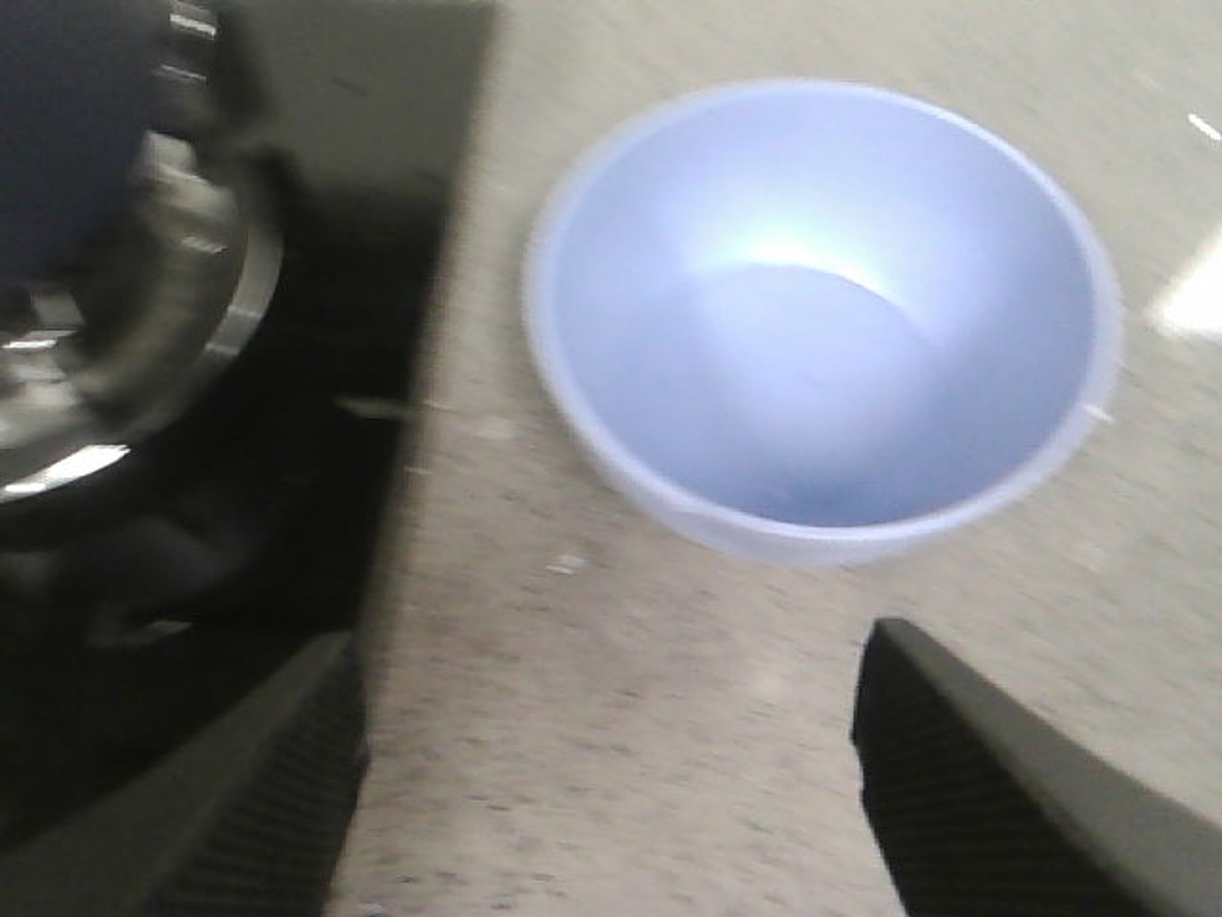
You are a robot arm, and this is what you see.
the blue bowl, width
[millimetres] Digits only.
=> 148
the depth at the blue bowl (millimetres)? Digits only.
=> 318
